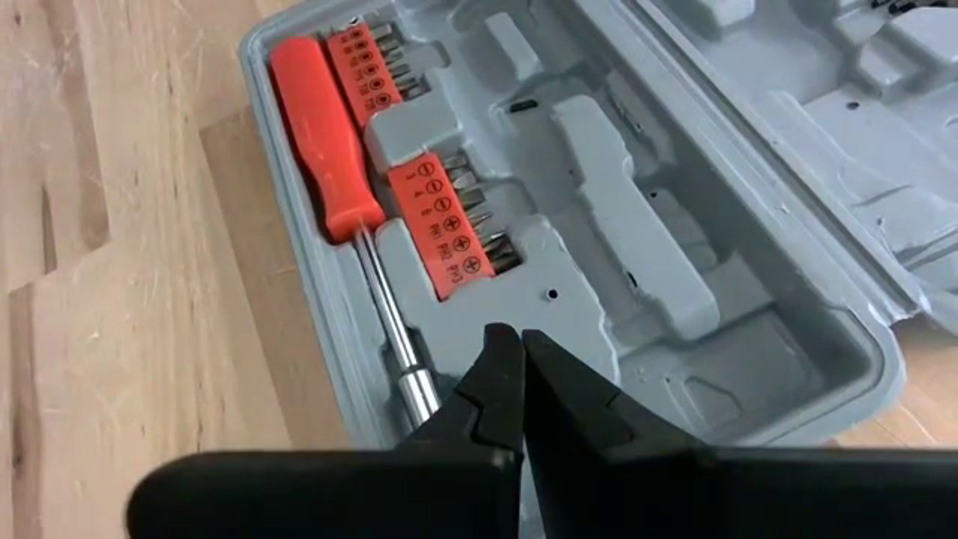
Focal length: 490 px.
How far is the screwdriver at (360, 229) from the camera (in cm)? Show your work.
Real size ~ 1.6 cm
Endpoints: (333, 240), (384, 221)
Size in pixels = sqrt((384 - 333)**2 + (240 - 221)**2) = 54 px
Depth = focal length * real size / size in pixels = 490 * 1.6 / 54 = 14.5 cm
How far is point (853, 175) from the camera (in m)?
0.134
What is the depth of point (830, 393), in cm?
10.7
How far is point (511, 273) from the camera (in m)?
0.136
